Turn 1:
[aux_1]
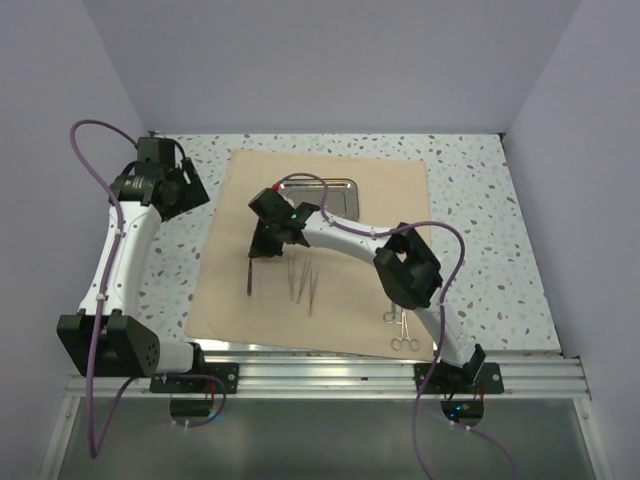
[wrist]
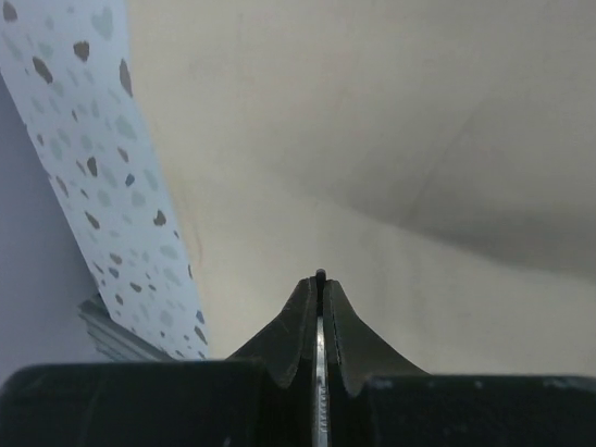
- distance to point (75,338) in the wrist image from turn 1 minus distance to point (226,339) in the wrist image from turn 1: 20.1 centimetres
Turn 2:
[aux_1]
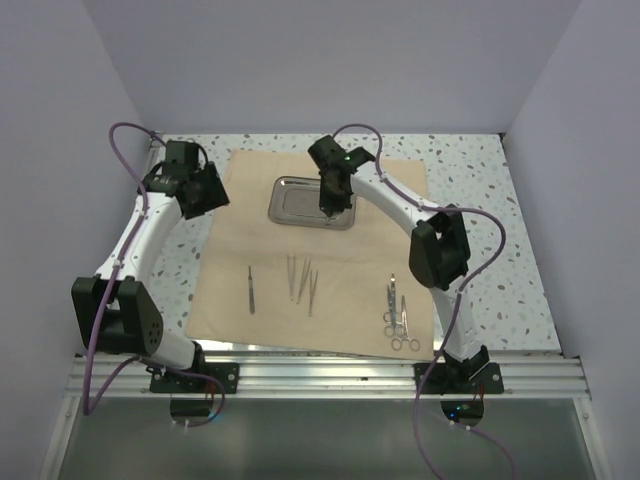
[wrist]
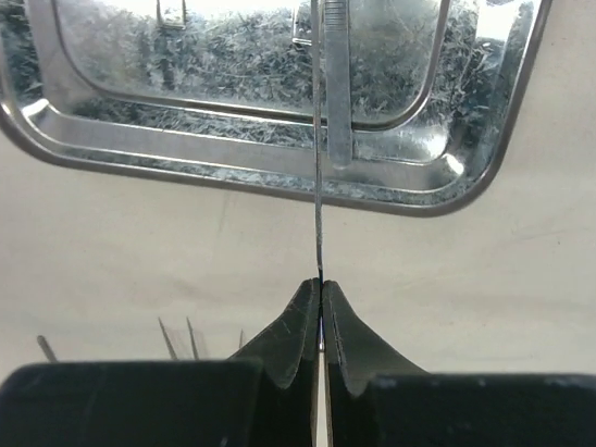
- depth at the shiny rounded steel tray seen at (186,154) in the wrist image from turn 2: 21.9 centimetres
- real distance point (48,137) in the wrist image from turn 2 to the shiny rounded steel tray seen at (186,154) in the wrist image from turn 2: 7.4 centimetres
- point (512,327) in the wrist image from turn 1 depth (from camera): 16.6 centimetres
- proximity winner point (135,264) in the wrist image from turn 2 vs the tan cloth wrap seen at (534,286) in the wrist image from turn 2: the tan cloth wrap seen at (534,286) in the wrist image from turn 2
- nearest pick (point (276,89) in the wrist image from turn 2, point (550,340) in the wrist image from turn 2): point (276,89) in the wrist image from turn 2
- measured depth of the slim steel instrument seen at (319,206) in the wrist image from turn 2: 21.7 centimetres
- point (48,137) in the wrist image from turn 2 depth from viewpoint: 22.8 centimetres
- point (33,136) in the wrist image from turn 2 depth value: 23.0 centimetres
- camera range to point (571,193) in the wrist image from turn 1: 12.9 centimetres
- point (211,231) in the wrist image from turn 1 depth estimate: 27.1 centimetres
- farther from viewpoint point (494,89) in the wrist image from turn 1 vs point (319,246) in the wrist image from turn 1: point (319,246) in the wrist image from turn 1
